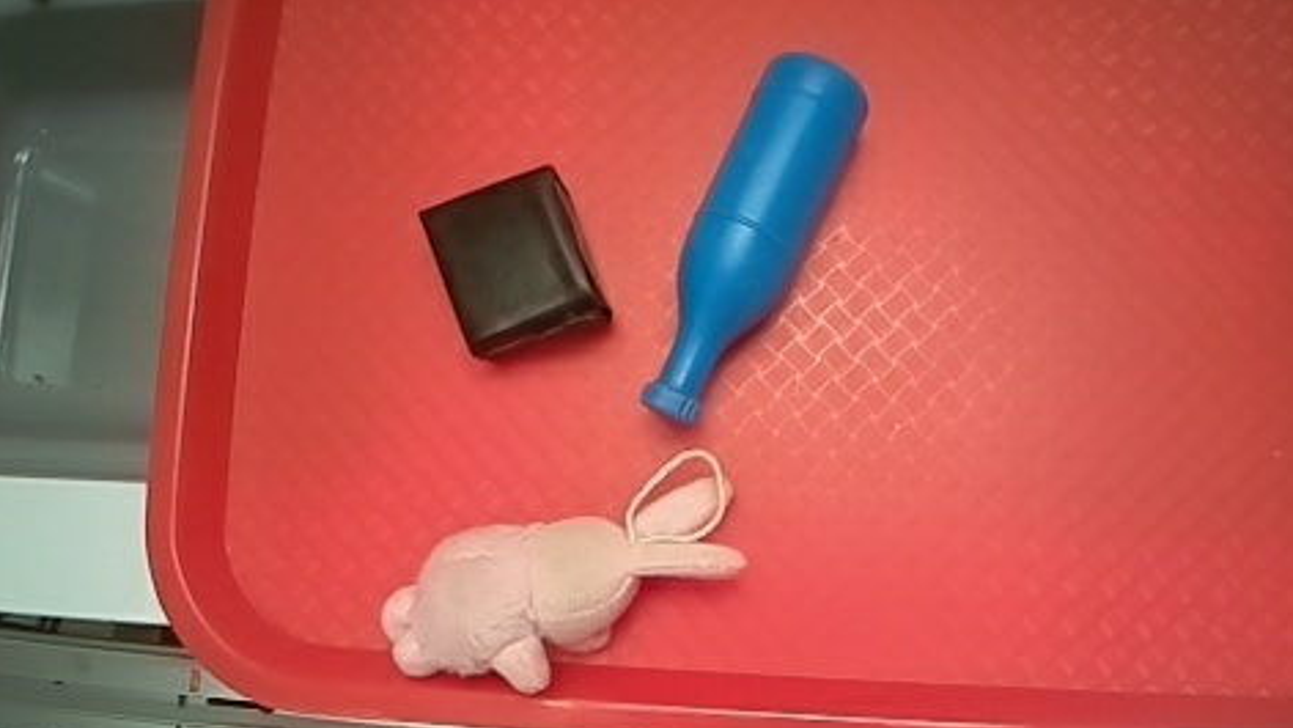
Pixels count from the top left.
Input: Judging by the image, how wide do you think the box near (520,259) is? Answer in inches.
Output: around 1.7 in
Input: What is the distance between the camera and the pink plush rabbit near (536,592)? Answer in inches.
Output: around 10.2 in
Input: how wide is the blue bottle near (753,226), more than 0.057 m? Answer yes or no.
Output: no
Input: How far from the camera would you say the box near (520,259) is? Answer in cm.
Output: around 27.9 cm
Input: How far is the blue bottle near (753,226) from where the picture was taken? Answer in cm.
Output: around 27.0 cm
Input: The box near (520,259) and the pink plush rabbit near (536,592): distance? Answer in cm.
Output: around 10.3 cm
